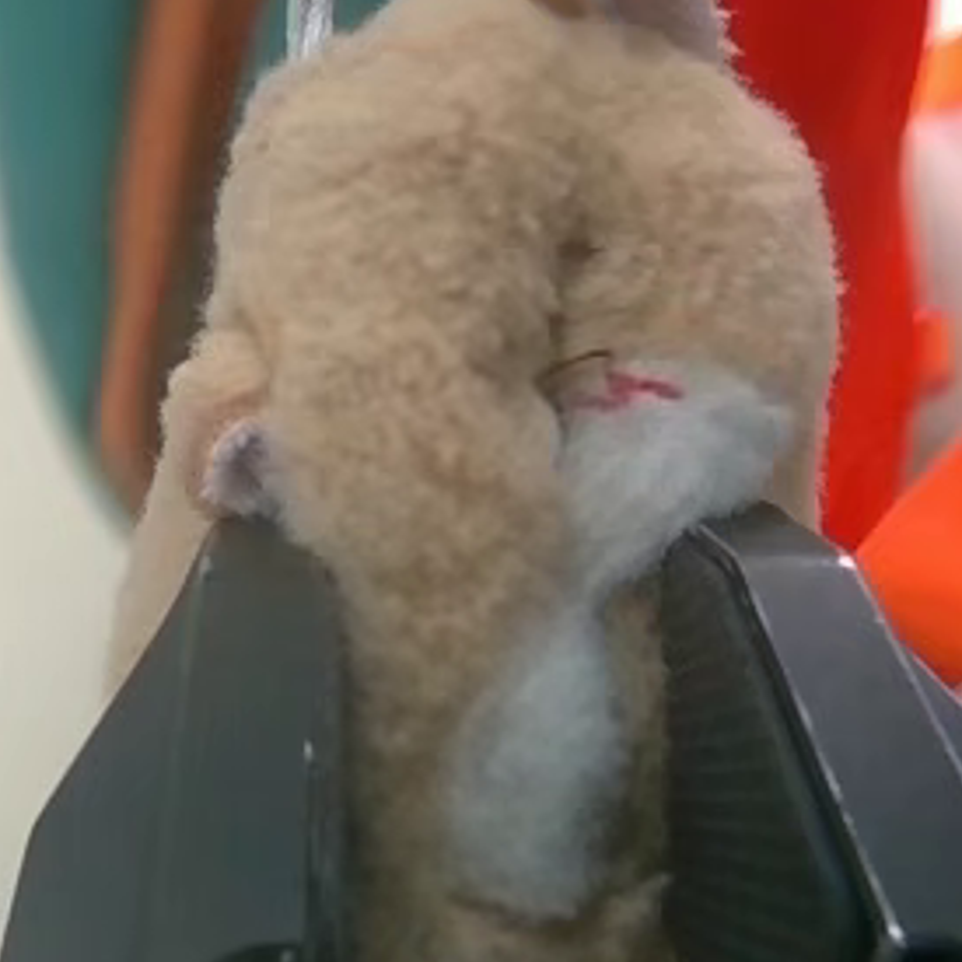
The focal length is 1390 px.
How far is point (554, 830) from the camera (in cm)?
7.6
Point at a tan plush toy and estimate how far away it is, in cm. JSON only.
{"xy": [519, 522], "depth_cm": 7.8}
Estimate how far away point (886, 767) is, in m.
0.06
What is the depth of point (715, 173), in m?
0.09
